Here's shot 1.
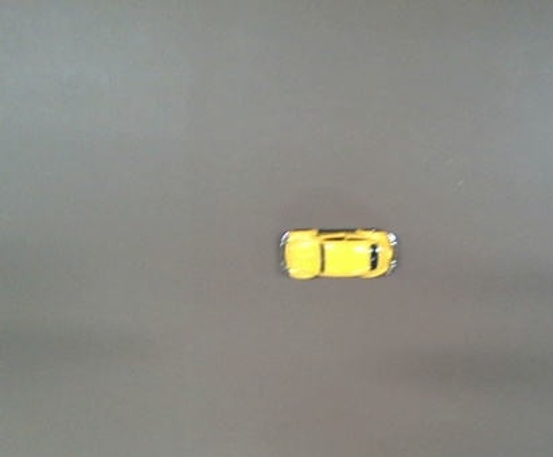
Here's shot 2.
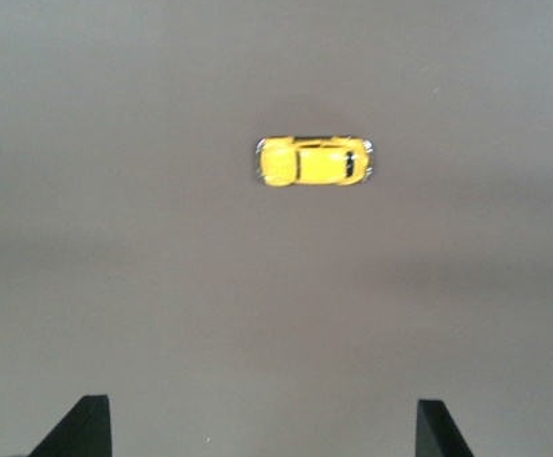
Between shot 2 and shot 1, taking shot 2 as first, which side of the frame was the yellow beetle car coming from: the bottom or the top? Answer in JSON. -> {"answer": "the top"}
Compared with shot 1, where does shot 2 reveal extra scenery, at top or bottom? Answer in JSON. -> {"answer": "bottom"}
